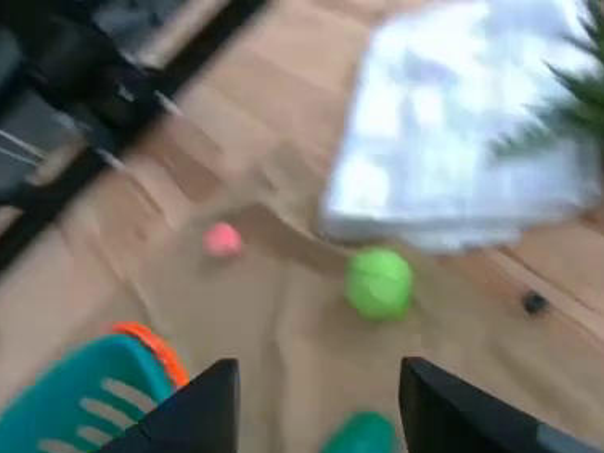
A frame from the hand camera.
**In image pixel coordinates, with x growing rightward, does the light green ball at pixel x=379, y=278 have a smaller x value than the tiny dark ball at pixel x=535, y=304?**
yes

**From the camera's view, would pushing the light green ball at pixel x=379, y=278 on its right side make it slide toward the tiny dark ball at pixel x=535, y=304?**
no

